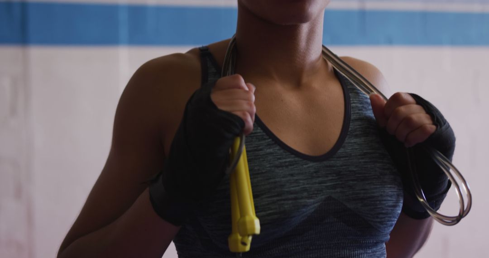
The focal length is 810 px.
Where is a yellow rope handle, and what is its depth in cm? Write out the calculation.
Location: (242, 204)
Edge pixels: (237, 137), (243, 251)
Size in pixels = sqrt((243 - 237)^2 + (251 - 137)^2) = 114 px
True size: about 15.5 cm
Depth = focal length * true size / size in pixels = 810 * 15.5 / 114 = 110.1 cm
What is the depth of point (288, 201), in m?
1.19
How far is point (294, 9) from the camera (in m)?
1.22
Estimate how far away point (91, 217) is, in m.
1.28
